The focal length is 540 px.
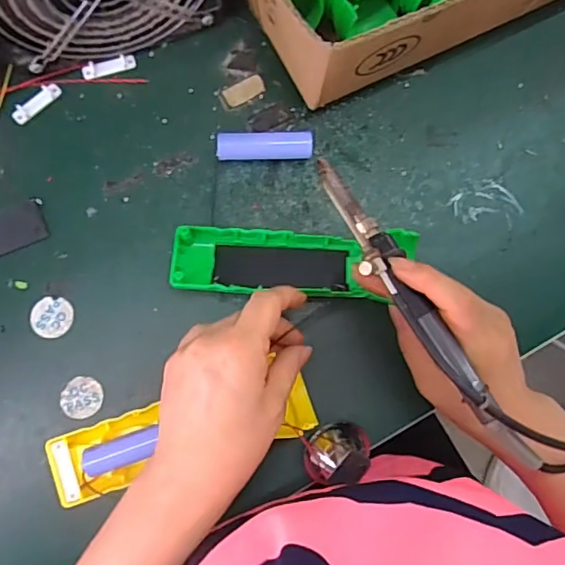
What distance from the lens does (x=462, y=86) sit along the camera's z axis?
1.312 feet

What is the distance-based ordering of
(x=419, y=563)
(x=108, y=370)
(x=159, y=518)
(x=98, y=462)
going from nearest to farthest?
(x=419, y=563), (x=159, y=518), (x=98, y=462), (x=108, y=370)

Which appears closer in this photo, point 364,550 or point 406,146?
point 364,550

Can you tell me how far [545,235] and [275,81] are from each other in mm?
227

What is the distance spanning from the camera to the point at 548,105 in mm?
405

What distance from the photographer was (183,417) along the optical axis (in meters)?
0.27

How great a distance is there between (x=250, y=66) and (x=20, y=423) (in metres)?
0.29

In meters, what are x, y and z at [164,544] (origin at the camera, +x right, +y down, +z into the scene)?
(-0.055, 0.122, 0.251)

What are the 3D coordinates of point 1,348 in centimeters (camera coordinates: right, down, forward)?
(-18.4, 4.3, 35.3)

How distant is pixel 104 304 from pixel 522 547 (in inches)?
10.96

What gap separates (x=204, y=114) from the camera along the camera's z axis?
0.39 metres

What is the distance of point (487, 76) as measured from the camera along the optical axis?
40.4 centimetres

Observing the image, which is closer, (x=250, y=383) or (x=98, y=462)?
(x=250, y=383)

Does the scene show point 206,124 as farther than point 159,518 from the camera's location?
Yes

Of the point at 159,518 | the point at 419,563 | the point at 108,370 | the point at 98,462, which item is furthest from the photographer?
the point at 108,370

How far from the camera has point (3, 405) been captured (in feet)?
1.14

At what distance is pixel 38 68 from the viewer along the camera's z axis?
36.5 cm

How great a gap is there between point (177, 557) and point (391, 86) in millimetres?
338

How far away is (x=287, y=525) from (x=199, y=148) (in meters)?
0.26

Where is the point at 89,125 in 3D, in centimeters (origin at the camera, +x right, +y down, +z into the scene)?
(-13.7, -11.1, 38.0)

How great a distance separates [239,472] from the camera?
266 mm

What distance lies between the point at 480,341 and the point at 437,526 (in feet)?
0.33

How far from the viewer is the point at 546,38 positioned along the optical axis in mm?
412
